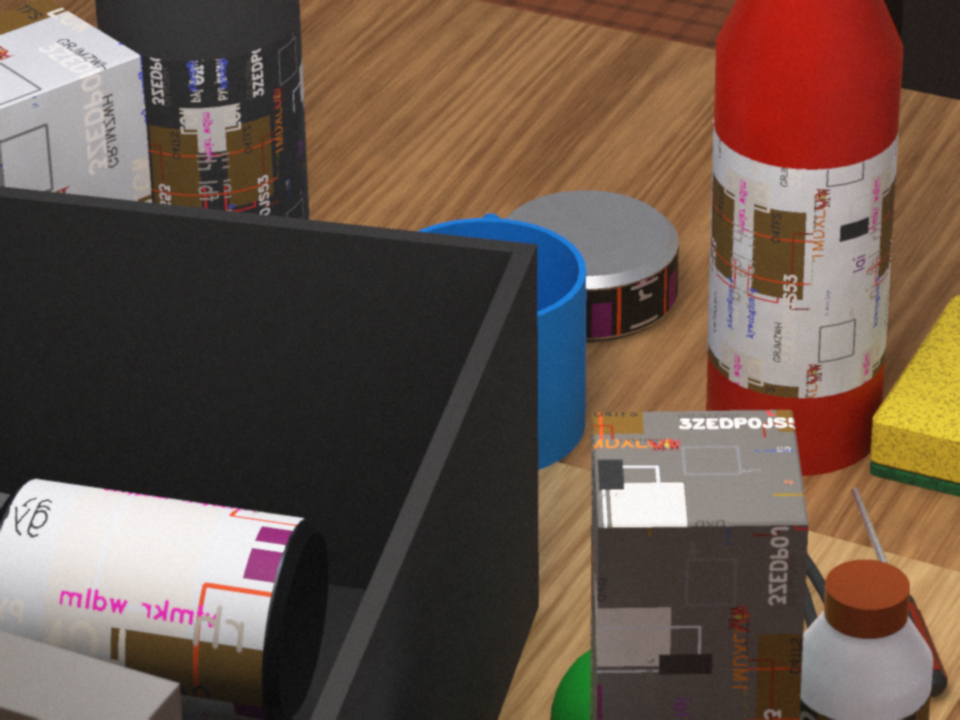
How far into the scene is the spot at pixel [551, 211], counting from the camera? In cm, please. No need to be exact.
160 cm
Of the spot at pixel [818, 569] and the bottle at pixel [865, 649], which is a longer way from the camera?
the spot at pixel [818, 569]
How do the spot at pixel [814, 428] and the can at pixel [170, 592] compare, which is closer to the camera?
the can at pixel [170, 592]
Please tell me the depth of the spot at pixel [923, 90] as seen from the camera. In cm, please. No need to be exact.
234 cm
Give the 3D distance separating the bottle at pixel [865, 649] and the can at pixel [170, 592]. In cm, please. No need to be exact.
25 cm
